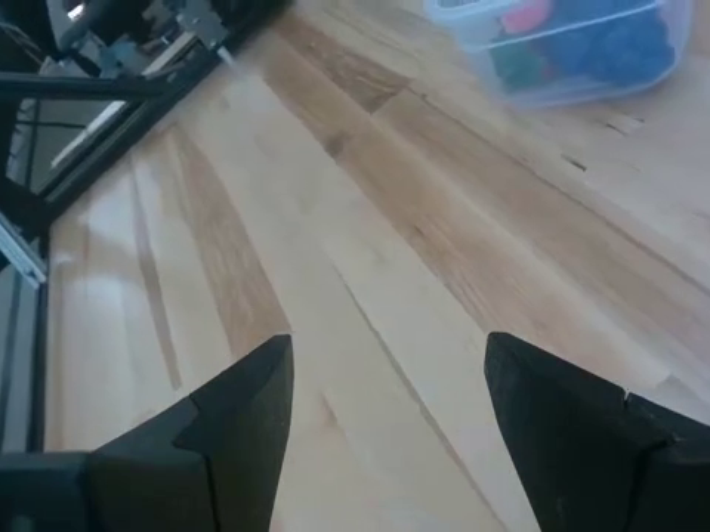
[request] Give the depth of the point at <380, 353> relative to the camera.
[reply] Roughly 25.7 cm.
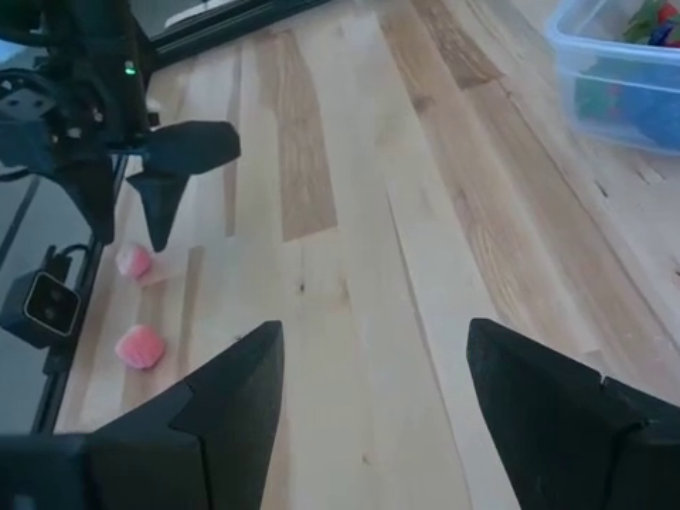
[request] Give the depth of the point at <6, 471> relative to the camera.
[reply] Roughly 3.5 cm.
